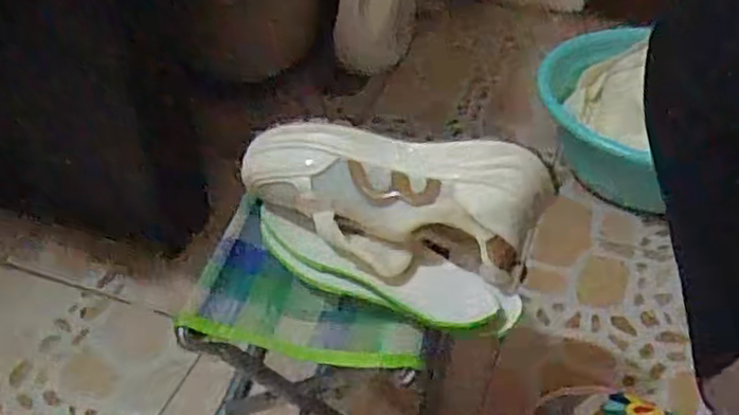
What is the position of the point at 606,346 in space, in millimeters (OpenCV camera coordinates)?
(256, 151, 779)

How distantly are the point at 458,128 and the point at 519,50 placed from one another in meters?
0.238

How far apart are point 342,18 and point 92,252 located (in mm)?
521

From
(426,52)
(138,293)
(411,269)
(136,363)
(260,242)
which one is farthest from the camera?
(426,52)

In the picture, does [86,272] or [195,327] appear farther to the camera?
[86,272]

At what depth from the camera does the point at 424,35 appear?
46.49 inches

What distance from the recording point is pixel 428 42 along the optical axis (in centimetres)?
119.6

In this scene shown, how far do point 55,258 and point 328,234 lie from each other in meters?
0.399

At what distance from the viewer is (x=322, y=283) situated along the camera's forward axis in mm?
570

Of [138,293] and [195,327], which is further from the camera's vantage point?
[138,293]

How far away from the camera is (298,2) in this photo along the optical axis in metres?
1.056

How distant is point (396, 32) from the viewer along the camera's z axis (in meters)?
1.172

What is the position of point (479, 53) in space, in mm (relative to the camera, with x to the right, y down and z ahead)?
(187, -263, 1231)

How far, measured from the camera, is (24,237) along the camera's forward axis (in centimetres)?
82.0

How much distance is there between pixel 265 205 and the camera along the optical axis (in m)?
0.630

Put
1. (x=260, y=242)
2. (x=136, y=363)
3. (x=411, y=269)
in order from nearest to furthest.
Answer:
(x=411, y=269) < (x=260, y=242) < (x=136, y=363)

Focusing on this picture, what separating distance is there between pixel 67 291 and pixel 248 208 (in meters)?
0.300

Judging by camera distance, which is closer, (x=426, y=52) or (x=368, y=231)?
(x=368, y=231)

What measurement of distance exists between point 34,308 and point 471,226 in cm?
51.2

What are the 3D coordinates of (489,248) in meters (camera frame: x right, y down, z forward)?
(0.089, 0.030, 0.531)

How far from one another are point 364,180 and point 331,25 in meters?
0.614

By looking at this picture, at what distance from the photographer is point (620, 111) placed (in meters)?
0.940

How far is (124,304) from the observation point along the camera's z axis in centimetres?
80.0
